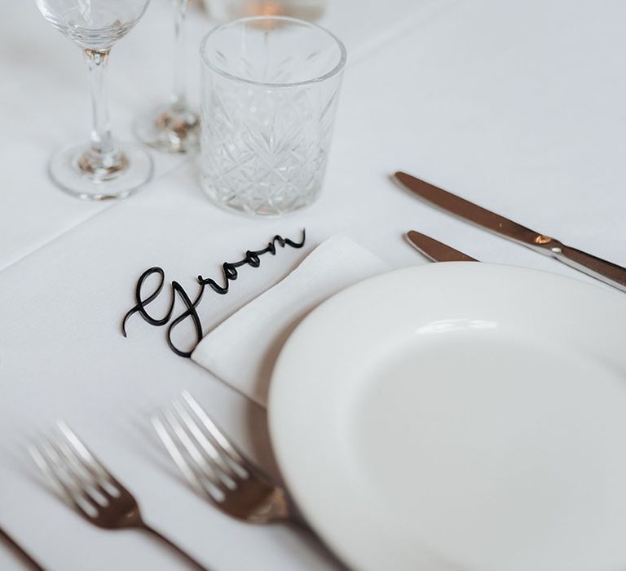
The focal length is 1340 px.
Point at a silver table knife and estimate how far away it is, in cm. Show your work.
Location: (435, 249)
Edge pixels: (405, 235), (475, 261)
Apparent span = √((475 - 405)² + (261 - 235)²) = 75 px
Actual span ≈ 4.3 cm
Depth = focal length · actual span / apparent span = 1340 · 4.3 / 75 = 76.8 cm
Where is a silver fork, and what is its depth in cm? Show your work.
Location: (92, 486)
Edge pixels: (40, 440), (206, 569)
Apparent span = √((206 - 40)² + (569 - 440)²) = 210 px
Actual span ≈ 9.9 cm
Depth = focal length · actual span / apparent span = 1340 · 9.9 / 210 = 63.2 cm
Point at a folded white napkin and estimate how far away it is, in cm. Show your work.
Location: (281, 316)
Edge pixels: (214, 374), (359, 245)
Apparent span = √((359 - 214)² + (374 - 245)²) = 194 px
Actual span ≈ 10.4 cm
Depth = focal length · actual span / apparent span = 1340 · 10.4 / 194 = 71.8 cm
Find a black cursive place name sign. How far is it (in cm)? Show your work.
Location: (193, 303)
Edge pixels: (121, 330), (306, 234)
Apparent span = √((306 - 121)² + (330 - 234)²) = 208 px
Actual span ≈ 11.5 cm
Depth = focal length · actual span / apparent span = 1340 · 11.5 / 208 = 74.1 cm
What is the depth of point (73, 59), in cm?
92.9
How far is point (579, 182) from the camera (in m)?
0.870
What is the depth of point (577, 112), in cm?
94.2
